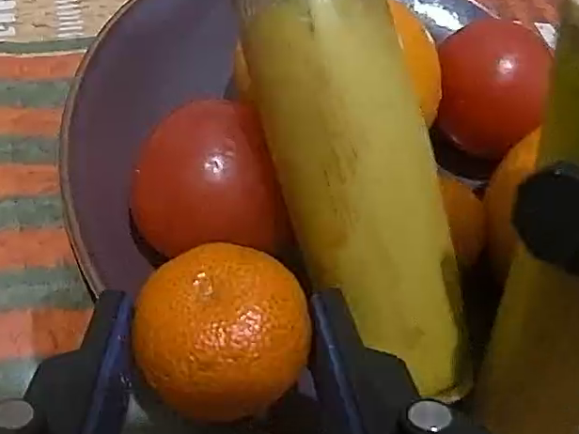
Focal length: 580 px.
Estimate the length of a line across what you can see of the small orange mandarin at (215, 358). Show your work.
Real size ≈ 3.6 cm
Edge pixels: (202, 421), (240, 246)
Size in the image = √((240 − 202)² + (421 − 246)²) = 179 px
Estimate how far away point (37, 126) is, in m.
0.175
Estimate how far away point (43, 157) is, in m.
0.168
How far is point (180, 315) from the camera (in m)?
0.104
